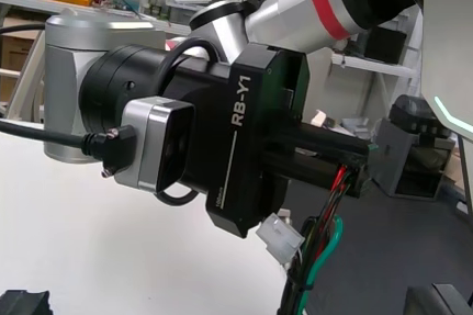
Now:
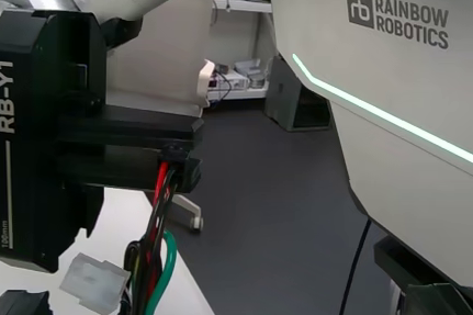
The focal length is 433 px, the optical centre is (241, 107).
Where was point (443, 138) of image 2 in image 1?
out of view
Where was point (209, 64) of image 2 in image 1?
[320, 114]
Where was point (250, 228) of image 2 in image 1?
[338, 285]
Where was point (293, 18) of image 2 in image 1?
[440, 68]
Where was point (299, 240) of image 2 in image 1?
[388, 309]
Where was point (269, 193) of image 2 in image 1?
[361, 253]
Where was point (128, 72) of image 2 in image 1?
hidden
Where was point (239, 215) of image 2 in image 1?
[328, 269]
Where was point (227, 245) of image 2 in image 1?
[312, 296]
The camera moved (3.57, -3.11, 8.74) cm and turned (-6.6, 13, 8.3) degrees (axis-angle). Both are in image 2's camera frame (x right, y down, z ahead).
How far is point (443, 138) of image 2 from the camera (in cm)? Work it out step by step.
Same point in image 1: out of view, so can't triangulate
Depth ≈ 19.3 cm
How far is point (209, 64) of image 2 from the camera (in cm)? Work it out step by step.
Same point in image 1: (320, 114)
Lens distortion: small
With the camera's turn undone = (320, 114) rotated by (6.6, -13, -8.3) degrees = (218, 60)
Parallax in x = 218 - 209 = 9 px, too small to triangulate
Depth ≈ 199.7 cm
